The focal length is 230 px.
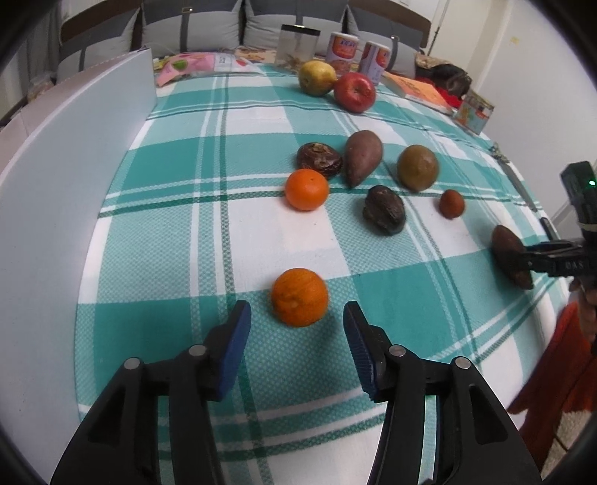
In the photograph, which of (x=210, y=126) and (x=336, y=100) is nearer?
(x=210, y=126)

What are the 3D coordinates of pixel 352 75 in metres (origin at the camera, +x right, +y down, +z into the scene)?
(0.085, -0.260, 0.271)

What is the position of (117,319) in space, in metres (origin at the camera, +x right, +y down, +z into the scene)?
(-0.114, 0.046, 0.109)

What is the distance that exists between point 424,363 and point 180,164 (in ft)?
0.763

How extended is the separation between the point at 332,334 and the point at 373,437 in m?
0.073

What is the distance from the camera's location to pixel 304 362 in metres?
0.119

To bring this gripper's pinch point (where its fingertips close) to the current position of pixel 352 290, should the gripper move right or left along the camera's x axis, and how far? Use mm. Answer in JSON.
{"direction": "right", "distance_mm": 38}

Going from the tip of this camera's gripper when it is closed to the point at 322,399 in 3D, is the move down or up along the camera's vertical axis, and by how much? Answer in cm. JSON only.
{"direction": "down", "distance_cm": 5.0}

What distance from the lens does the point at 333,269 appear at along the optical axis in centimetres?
15.4

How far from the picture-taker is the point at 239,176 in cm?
19.0

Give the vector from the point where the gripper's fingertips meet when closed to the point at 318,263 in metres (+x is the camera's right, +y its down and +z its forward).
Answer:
(0.015, -0.024, 0.025)

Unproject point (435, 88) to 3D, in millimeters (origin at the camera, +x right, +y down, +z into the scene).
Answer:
(845, -964, 955)

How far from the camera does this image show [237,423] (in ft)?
0.307

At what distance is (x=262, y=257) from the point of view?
5.95 inches

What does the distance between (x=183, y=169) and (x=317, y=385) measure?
20.2 cm

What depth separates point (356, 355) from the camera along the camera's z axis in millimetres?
92

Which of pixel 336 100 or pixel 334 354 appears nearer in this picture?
pixel 334 354

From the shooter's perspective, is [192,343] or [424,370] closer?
[424,370]

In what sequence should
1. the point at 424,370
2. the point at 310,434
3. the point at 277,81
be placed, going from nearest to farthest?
the point at 424,370 → the point at 310,434 → the point at 277,81

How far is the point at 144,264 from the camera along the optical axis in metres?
0.132

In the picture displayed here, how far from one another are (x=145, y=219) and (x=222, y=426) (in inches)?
6.01

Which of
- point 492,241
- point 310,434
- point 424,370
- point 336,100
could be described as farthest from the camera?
point 336,100

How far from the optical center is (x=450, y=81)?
89.0 centimetres

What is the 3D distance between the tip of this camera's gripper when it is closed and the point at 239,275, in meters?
0.040

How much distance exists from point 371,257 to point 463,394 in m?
0.123

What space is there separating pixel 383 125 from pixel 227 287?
326 millimetres

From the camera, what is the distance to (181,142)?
20.8 centimetres
